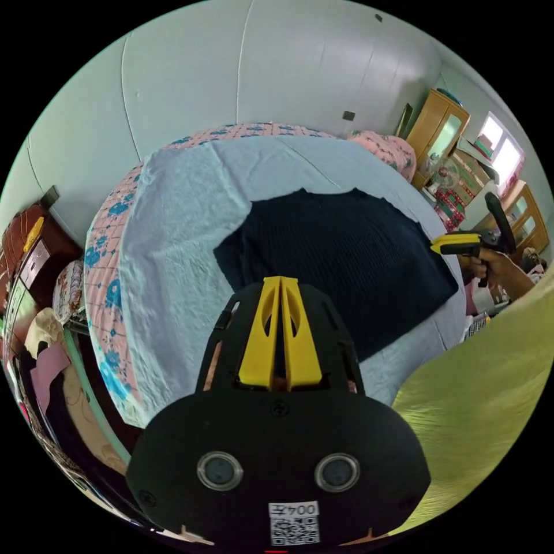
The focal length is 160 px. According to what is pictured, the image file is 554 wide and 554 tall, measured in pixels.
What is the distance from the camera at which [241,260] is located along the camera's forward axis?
0.243m

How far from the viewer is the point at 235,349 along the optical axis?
0.071 m

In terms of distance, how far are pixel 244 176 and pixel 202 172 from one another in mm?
127

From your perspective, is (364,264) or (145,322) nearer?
(145,322)

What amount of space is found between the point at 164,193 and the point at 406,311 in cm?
61.2

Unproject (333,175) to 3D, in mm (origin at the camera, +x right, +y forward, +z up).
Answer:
(181, 450, 351)

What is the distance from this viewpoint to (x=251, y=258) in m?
0.243

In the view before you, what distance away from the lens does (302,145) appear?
53.7 cm

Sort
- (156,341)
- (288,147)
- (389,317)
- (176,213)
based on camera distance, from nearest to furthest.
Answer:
(156,341), (389,317), (176,213), (288,147)

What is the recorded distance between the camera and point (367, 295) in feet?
0.806

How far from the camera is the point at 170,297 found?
8.99 inches

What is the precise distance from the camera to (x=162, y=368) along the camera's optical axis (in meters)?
0.174

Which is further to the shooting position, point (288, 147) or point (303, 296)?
point (288, 147)

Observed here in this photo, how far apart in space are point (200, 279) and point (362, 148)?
1.082m

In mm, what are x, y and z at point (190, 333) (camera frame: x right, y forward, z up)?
(-128, 212, -74)

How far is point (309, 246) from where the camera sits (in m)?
0.272

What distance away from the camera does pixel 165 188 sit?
0.335m

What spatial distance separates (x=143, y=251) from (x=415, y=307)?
1.750ft

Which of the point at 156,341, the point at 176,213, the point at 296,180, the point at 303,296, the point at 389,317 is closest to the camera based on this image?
the point at 303,296

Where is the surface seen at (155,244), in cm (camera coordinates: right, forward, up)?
(-23.8, 25.9, 7.3)

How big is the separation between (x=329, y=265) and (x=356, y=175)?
18.61 inches

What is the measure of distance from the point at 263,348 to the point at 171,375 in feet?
0.652

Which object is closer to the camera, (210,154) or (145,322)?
(145,322)
